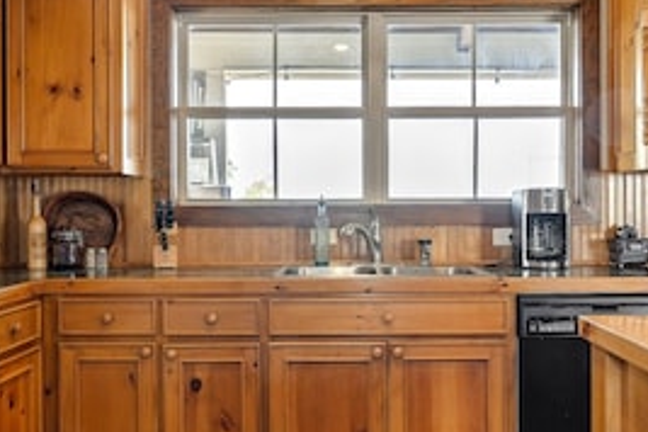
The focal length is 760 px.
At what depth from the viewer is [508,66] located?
3456 mm

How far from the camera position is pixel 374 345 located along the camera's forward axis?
9.04 ft

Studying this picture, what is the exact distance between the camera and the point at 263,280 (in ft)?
9.09

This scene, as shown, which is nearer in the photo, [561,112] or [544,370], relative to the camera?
[544,370]

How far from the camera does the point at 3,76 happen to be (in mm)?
3095

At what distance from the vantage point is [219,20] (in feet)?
11.5

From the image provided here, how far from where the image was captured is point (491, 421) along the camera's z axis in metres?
2.73

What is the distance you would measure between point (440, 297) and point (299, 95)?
1.26 metres

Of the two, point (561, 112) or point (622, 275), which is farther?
point (561, 112)

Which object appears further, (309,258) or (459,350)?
(309,258)

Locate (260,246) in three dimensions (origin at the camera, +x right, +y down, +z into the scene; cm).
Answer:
(-27, 14, 343)

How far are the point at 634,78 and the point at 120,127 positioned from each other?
2112 millimetres

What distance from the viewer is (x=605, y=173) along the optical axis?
10.9 ft

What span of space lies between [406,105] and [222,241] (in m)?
1.04

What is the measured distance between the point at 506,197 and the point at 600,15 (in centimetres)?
92

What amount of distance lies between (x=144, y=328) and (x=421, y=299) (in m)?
1.02

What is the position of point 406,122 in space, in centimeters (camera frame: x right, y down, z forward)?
(39, -43, 346)

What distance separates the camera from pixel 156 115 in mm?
3423

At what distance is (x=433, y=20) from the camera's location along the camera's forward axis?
11.3 ft

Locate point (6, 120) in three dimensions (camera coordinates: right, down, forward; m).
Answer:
(-1.25, -0.38, 3.10)

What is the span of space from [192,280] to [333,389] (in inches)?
25.6
